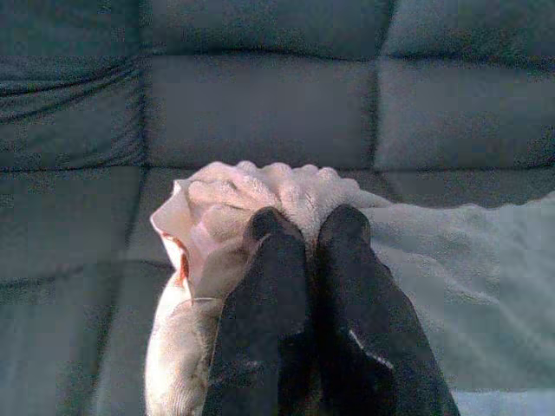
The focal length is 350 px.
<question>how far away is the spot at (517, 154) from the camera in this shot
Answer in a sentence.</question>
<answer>I'd say 92.7 cm.</answer>
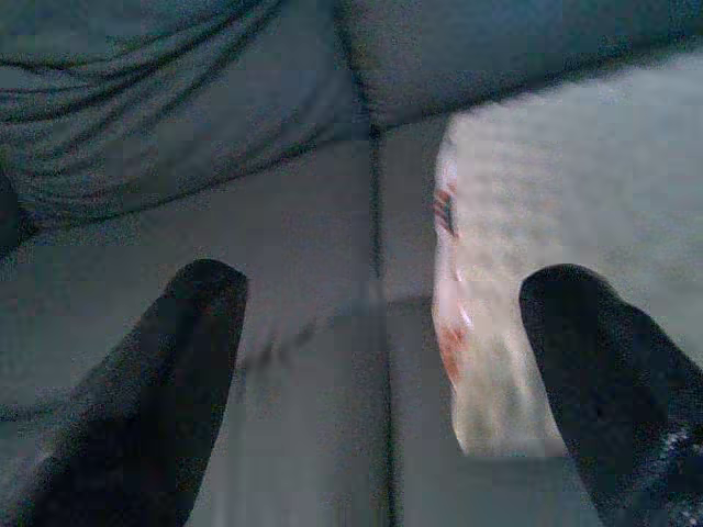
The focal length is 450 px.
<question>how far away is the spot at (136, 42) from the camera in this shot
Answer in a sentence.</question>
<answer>I'd say 49.9 cm.</answer>
